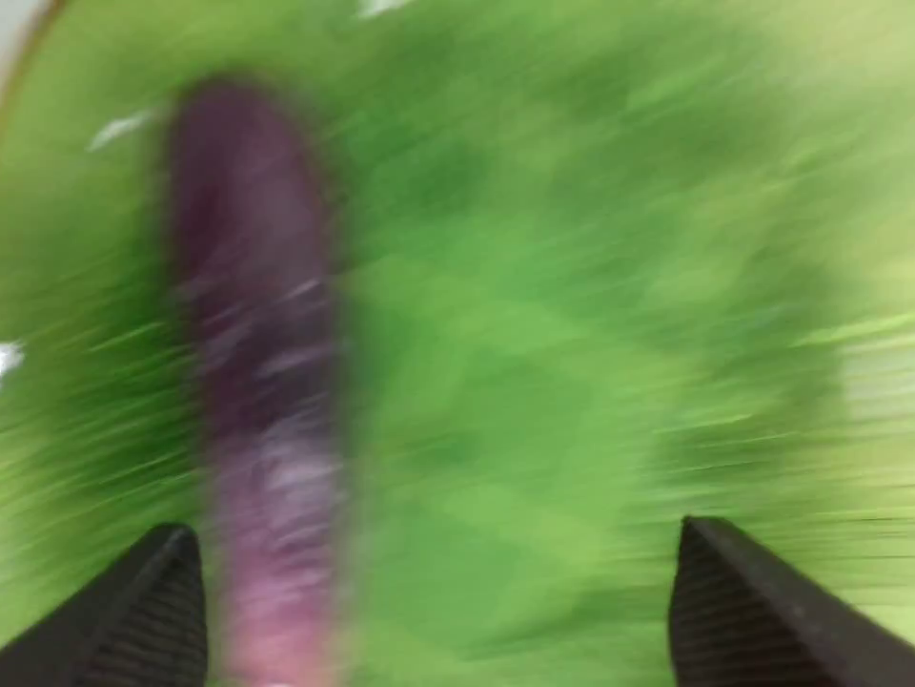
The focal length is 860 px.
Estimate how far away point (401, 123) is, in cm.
19.0
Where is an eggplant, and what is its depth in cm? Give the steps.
Position in the image: (255, 335)
Edge pixels: (197, 385), (340, 377)
Apparent size = √((340 - 197)² + (385 - 377)²) = 143 px
Physical size ≈ 2.8 cm
Depth = focal length × physical size / apparent size = 860 × 2.8 / 143 = 16.8 cm
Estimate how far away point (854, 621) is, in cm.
8.6
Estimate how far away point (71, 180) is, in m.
0.200
